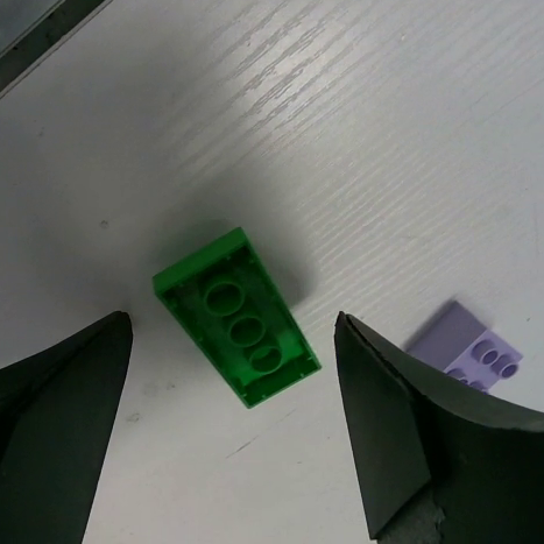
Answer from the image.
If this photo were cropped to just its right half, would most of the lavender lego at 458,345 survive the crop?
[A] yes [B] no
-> A
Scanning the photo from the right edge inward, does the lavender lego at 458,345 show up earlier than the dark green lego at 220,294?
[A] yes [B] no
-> A
